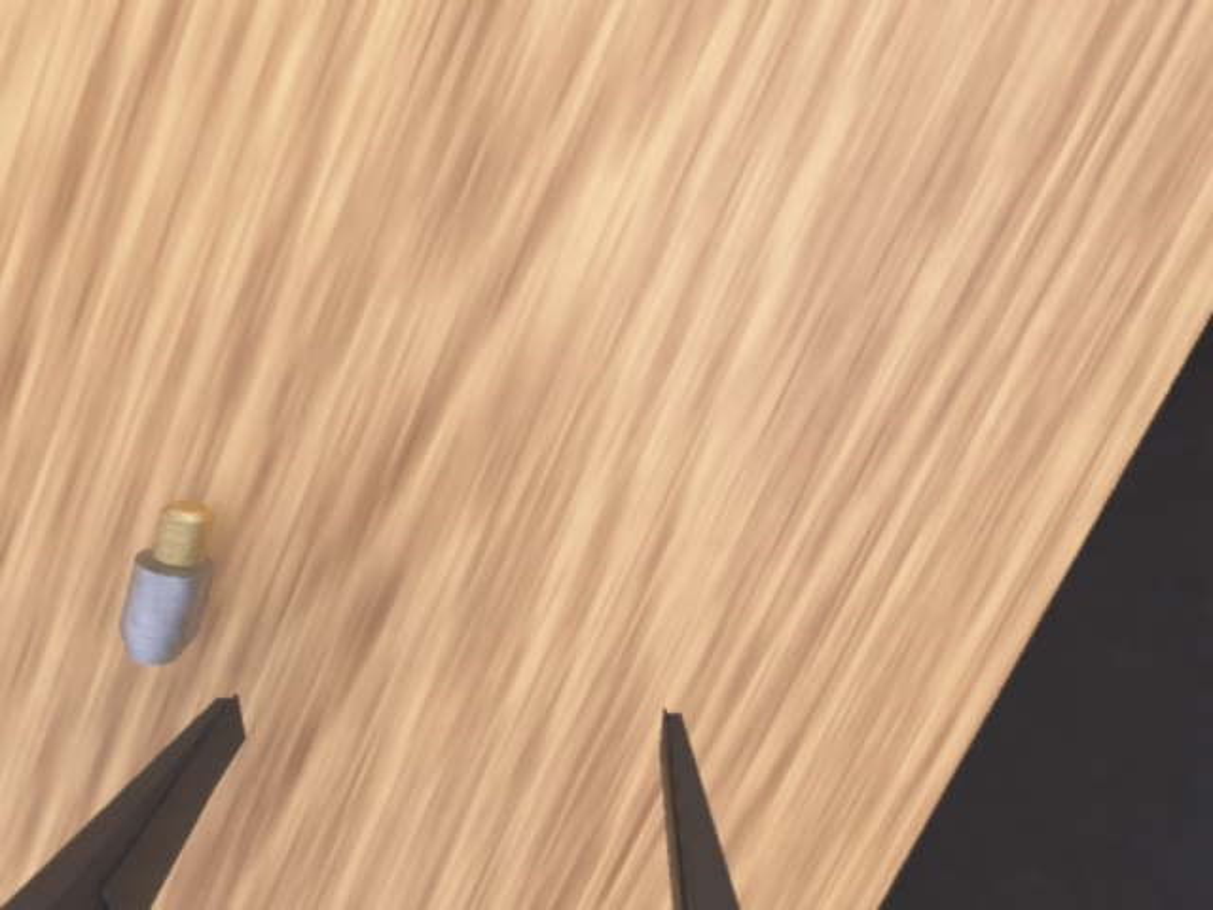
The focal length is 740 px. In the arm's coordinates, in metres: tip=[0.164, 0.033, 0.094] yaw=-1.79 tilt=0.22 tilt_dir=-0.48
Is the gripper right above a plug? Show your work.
Plug: at (169, 586)
Spot straight below the gripper: (485, 599)
Error right in the image ≈ -0.069 m
Error up in the image ≈ 0.007 m
Image right, in the arm's axes = (cos(yaw), sin(yaw)) = (cos(-1.79), sin(-1.79)) = (-0.217, -0.976)
Image up, in the arm's axes = (-sin(yaw), cos(yaw)) = (0.976, -0.217)
Move = error right · image right + error up · image up = -0.069 · (-0.217, -0.976) + 0.007 · (0.976, -0.217) = (0.022, 0.066) m
Target = tip + move = (0.164, 0.033) + (0.022, 0.066) = (0.186, 0.099) m
Distance to move = √(0.022² + 0.066²) = 0.070 m
Lined up (within 0.02 m)? 0.070 ≥ 0.02, so no
